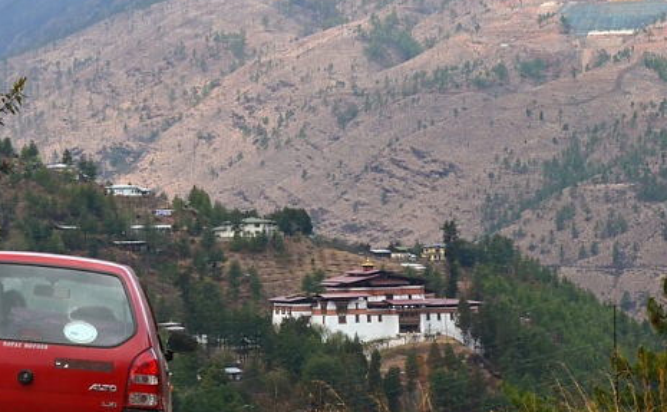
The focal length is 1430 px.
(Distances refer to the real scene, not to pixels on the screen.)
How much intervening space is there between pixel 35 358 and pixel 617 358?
1083cm

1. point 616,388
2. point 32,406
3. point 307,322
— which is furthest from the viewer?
point 307,322

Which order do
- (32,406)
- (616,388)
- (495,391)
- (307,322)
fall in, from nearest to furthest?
(32,406), (616,388), (495,391), (307,322)

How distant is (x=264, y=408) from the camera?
5367 cm

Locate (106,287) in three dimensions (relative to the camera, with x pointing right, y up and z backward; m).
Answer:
(-1.24, -0.45, -7.87)

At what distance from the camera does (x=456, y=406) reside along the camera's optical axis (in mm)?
57840

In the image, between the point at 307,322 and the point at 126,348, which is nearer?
the point at 126,348

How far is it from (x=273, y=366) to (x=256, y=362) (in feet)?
3.34

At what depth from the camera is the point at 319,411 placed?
12.8 m

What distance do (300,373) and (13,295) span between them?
197 feet

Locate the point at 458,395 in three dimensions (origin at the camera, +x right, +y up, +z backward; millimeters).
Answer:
(5546, -8410, -63555)

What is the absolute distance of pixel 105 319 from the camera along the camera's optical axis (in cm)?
763

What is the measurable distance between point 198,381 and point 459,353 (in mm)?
25131

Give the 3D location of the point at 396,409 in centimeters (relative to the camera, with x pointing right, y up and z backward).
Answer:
(255, -821, -5769)

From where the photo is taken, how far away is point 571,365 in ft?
254

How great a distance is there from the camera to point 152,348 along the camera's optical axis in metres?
7.57

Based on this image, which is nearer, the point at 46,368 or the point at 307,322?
the point at 46,368

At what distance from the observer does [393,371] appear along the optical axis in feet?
215

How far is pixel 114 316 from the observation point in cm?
768

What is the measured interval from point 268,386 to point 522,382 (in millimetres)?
14309

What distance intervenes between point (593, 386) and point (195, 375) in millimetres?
43196

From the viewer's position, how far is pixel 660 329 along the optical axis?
75.4 ft

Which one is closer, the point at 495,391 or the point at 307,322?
the point at 495,391
